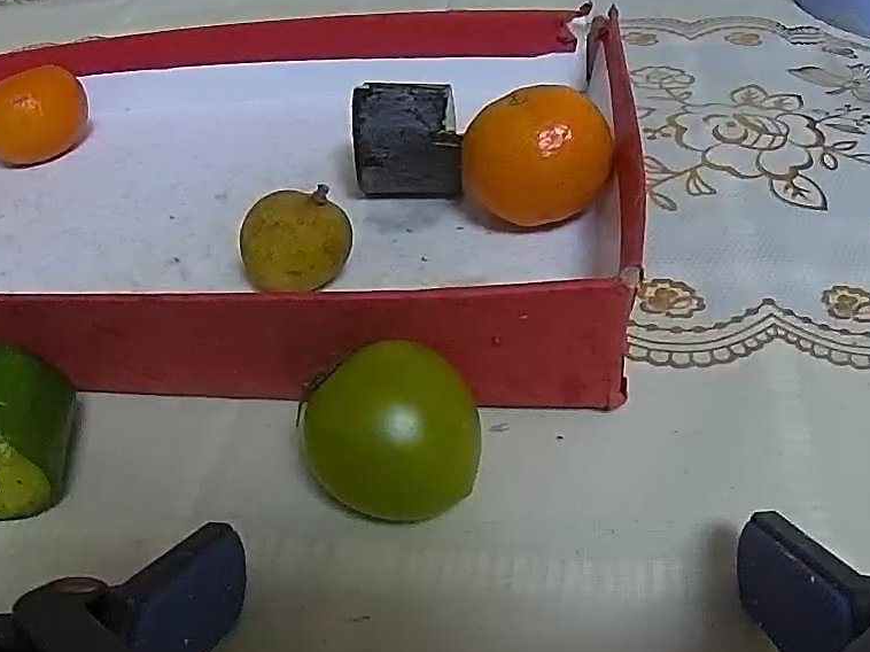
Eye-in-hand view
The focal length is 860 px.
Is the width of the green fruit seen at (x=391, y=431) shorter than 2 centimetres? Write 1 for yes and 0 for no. 0
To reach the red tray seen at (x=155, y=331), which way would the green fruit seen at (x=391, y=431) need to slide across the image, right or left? left
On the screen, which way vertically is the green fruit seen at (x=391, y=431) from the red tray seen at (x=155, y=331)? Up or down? down
